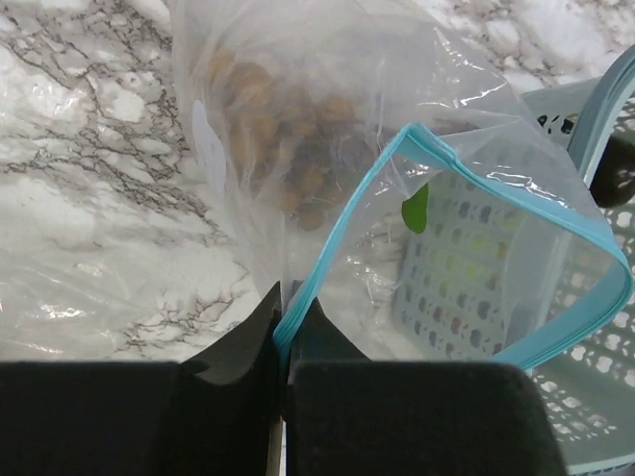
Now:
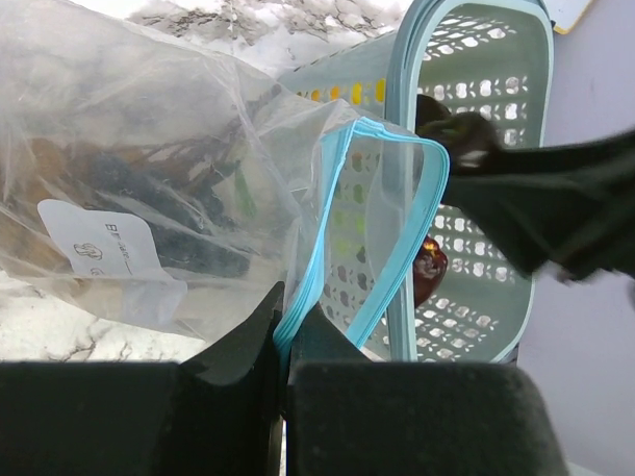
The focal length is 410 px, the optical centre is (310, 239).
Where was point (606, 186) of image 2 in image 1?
moved
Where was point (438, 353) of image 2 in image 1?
hidden
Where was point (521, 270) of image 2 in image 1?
out of view
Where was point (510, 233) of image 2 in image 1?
moved
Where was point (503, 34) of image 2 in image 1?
out of view
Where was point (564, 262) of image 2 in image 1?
out of view
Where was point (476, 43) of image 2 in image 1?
out of view
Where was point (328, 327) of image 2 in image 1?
on the gripper
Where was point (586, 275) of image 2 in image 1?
out of view
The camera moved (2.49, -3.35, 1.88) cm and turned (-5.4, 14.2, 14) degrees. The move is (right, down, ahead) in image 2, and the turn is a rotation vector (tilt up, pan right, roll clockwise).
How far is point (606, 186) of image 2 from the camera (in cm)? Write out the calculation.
Same point in image 1: it moved, so can't triangulate
Depth: about 20.5 cm
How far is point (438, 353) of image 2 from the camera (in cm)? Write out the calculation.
Same point in image 1: hidden, so can't triangulate
Depth: about 36.8 cm
